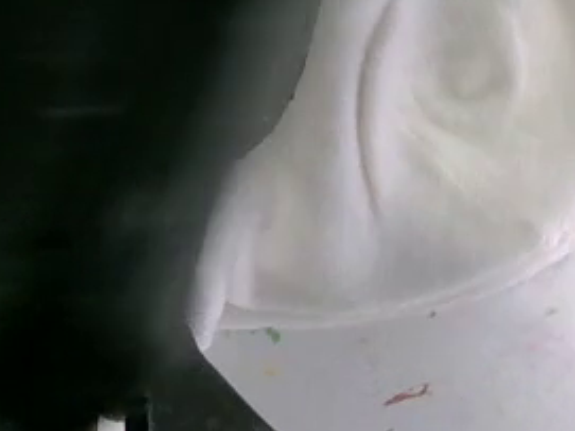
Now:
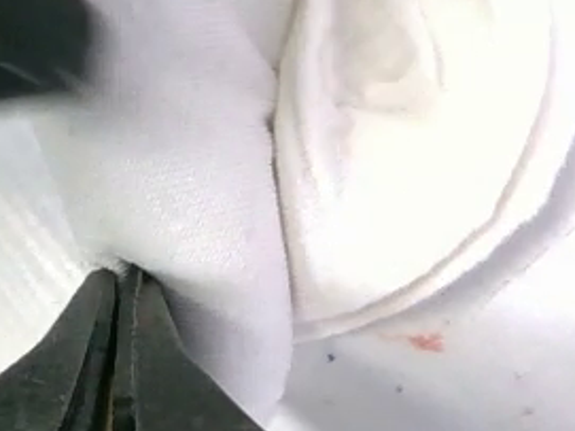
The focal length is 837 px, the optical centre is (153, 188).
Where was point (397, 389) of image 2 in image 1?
[440, 314]
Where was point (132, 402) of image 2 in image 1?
on the gripper
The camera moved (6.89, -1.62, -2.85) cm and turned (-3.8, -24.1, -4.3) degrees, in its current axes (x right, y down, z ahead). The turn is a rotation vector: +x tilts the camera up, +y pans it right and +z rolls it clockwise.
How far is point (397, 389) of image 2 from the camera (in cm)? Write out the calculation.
Same point in image 1: (440, 314)
Lens distortion: small
Without the rotation = (440, 314) rotated by (3.8, 24.1, 4.3) degrees = (915, 328)
Parallax in x = 915 − 397 = 518 px
Pixels from centre = 915 − 153 = 762 px
Depth = (focal length × move right − pixels from centre × move ahead) ÷ parallax = (837 × 6.89 − 762 × (-2.85)) ÷ 518 = (5766.93 − (-2171.7)) ÷ 518 = 7938.63 ÷ 518 = 15.3 cm
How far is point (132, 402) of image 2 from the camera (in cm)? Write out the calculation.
Same point in image 1: it moves with the camera, so can't triangulate
Depth by eye ≈ 8.8 cm
